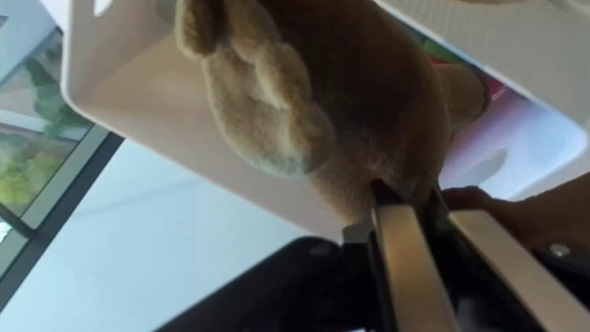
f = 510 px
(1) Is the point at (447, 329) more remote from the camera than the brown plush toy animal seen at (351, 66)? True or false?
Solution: false
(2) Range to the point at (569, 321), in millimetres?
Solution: 88 millimetres
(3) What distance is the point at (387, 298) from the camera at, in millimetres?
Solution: 96 millimetres
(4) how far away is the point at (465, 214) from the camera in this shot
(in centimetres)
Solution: 13.6 centimetres
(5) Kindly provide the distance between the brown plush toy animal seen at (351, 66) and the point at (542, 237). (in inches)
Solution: 3.1 inches
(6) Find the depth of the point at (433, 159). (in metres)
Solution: 0.164 metres
